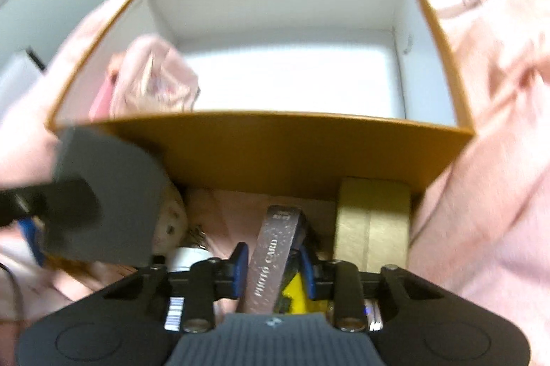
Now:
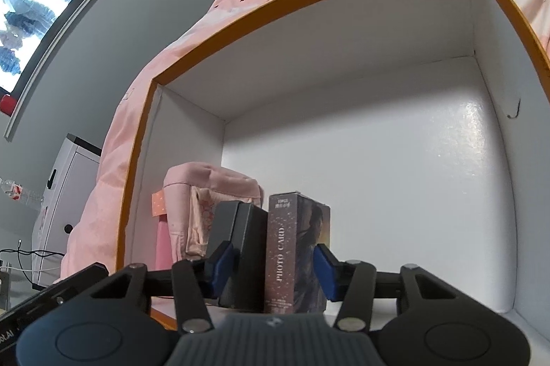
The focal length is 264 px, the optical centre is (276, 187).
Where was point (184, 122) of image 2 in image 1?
[150, 26]
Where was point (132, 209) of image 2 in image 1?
[88, 68]
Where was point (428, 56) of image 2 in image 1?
[357, 23]
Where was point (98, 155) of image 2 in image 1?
[43, 70]
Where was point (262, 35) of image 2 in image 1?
out of view
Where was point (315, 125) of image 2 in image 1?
[254, 51]
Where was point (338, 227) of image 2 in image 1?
hidden
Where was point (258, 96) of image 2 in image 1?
[216, 23]
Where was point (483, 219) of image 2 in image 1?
hidden
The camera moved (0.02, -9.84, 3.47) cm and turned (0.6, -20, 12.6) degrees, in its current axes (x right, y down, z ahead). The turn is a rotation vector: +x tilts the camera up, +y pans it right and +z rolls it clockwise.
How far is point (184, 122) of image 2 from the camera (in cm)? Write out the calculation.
Match in image 1: (150, 26)
Lens distortion: too large to triangulate
Depth by eye: about 26.9 cm
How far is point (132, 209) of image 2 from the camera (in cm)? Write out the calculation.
Match in image 1: (88, 68)
Lens distortion: too large to triangulate
Depth by eye: about 21.0 cm
